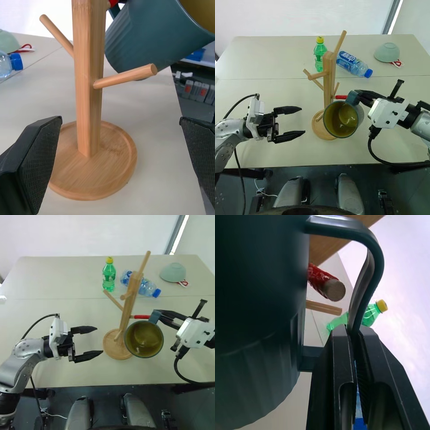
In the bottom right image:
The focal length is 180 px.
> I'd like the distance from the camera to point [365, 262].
roughly 7.0 cm
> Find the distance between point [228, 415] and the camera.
roughly 9.7 cm
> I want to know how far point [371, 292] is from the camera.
roughly 6.7 cm
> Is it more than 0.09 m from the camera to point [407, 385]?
no
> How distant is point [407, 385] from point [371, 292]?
roughly 3.6 cm
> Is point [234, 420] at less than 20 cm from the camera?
yes
